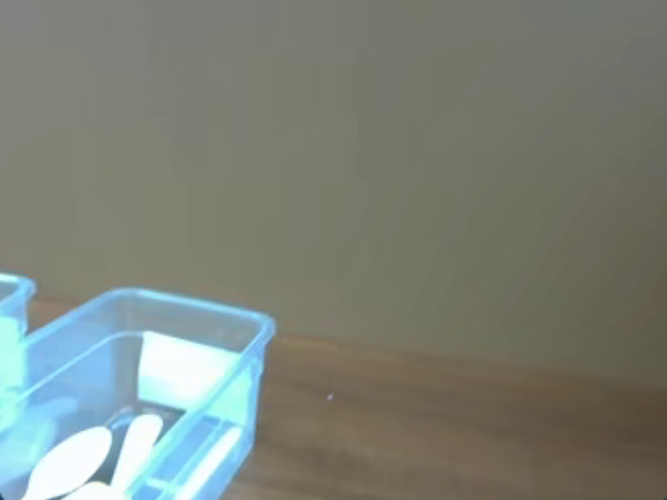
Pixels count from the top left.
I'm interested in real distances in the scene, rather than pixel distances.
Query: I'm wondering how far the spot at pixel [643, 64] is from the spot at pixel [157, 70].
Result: 406 millimetres.
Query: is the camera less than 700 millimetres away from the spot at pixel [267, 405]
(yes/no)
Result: Yes.
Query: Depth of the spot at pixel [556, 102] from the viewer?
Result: 549 millimetres.
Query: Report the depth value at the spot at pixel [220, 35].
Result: 571 millimetres.
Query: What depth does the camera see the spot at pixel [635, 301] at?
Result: 596 millimetres.
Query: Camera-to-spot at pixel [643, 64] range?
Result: 530 millimetres.
